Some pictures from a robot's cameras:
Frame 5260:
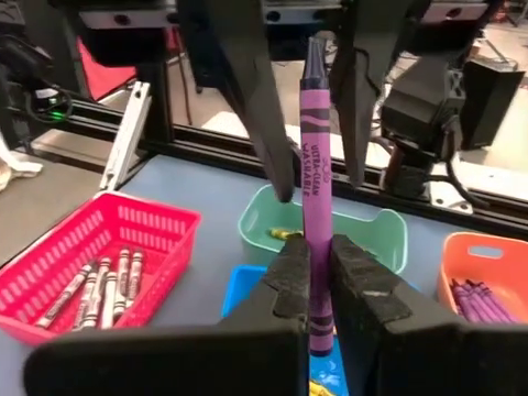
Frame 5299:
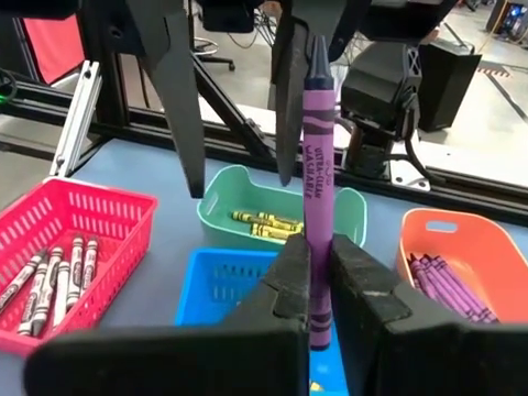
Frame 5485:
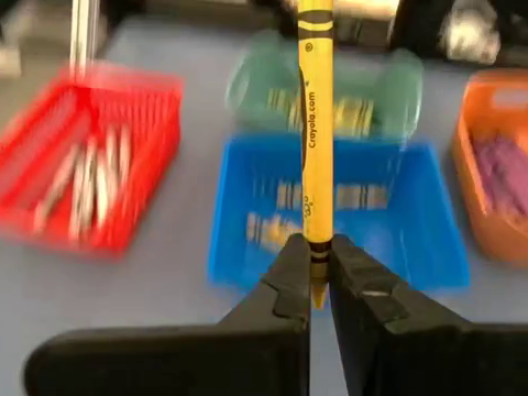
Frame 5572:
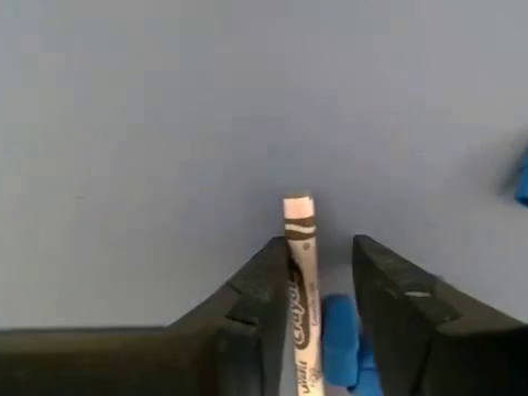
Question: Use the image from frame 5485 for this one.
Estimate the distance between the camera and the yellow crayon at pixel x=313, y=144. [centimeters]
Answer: About 9.2 cm

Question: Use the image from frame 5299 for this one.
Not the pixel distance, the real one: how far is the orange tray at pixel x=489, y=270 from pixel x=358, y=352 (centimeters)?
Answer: About 33.4 cm

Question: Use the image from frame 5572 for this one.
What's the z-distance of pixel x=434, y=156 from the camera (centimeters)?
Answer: About 10.3 cm

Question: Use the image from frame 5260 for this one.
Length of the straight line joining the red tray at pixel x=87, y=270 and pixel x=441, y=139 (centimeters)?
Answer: About 39.6 cm

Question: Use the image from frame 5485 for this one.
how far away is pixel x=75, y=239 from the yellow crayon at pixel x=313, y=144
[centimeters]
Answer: About 20.4 cm

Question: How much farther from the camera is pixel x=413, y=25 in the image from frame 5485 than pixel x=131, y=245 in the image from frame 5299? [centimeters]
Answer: 6.8 cm

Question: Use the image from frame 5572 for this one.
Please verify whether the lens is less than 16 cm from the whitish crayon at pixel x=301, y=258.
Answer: Yes

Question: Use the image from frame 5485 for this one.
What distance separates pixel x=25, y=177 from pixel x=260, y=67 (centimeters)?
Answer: About 21.6 cm

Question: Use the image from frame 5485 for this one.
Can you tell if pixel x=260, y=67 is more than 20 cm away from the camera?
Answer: Yes

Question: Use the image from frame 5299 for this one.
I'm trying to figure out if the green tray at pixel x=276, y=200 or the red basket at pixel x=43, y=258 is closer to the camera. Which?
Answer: The red basket

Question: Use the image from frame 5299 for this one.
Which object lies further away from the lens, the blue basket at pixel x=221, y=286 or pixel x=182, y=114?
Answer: The blue basket at pixel x=221, y=286

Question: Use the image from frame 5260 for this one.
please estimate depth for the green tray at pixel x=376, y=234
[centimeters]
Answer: About 37.6 cm

